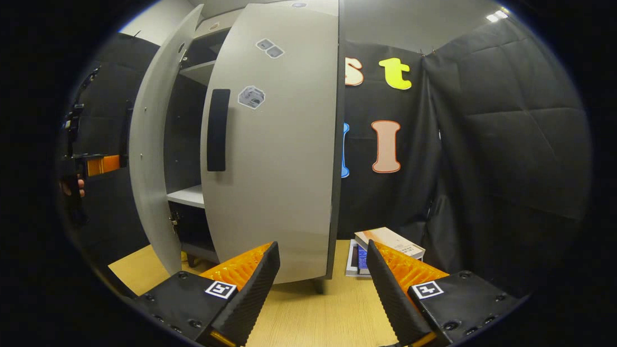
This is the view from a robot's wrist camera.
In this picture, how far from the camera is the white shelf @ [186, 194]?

Around 481 millimetres

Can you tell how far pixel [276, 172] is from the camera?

Around 312 millimetres

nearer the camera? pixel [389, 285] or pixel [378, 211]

Pixel [389, 285]

